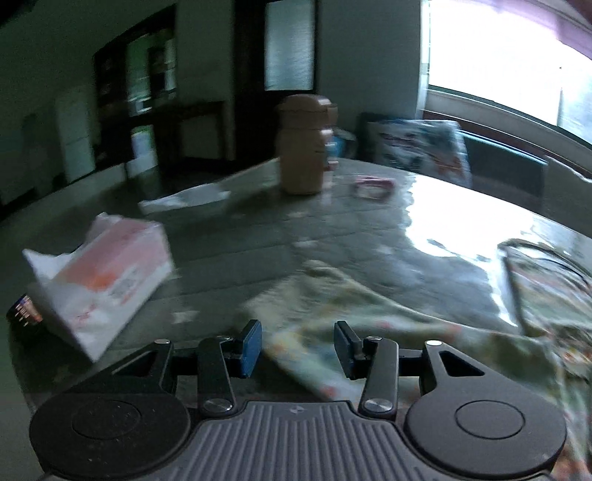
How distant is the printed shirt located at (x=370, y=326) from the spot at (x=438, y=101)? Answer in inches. Just about 100.1 in.
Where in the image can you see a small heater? The camera can't see the small heater from here.
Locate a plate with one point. The camera can't see the plate from here.
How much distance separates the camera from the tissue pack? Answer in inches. It's roughly 6.6 in from the lens.
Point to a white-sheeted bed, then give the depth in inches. This image doesn't seem to have a white-sheeted bed in it.
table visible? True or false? true
